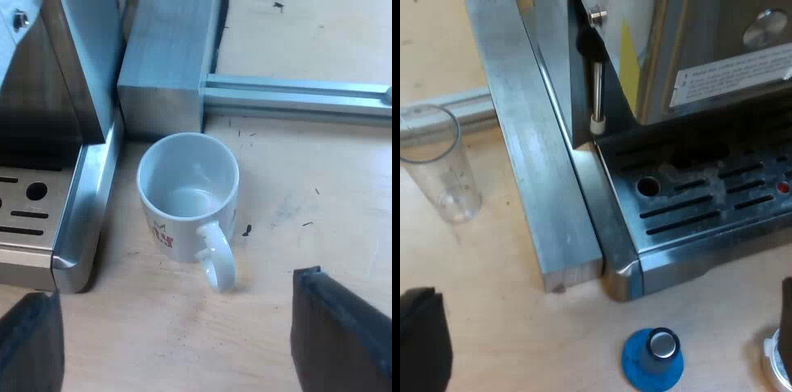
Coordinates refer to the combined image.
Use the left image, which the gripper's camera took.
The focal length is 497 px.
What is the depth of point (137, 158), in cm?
51.3
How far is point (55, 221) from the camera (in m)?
0.425
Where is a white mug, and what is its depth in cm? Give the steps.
Pixel: (186, 192)
Edge pixels: (185, 261), (188, 132)
Apparent size = √((188 - 185)² + (261 - 132)²) = 129 px
Real size ≈ 11.6 cm
Distance = focal length × real size / apparent size = 497 × 11.6 / 129 = 44.7 cm
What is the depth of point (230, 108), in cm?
51.4
